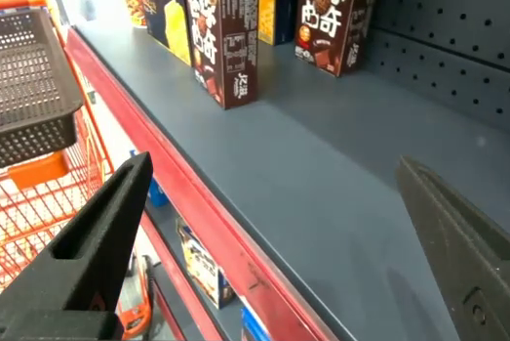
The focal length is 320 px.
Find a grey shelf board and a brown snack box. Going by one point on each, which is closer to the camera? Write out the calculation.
Grey shelf board: pixel (294, 154), depth ~ 31.6 cm
Brown snack box: pixel (333, 18), depth ~ 39.0 cm
Compare the depths: 31.6 < 39.0
Answer: grey shelf board
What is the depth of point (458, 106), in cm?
36.6
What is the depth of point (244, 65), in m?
0.348
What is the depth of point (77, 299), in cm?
6.9
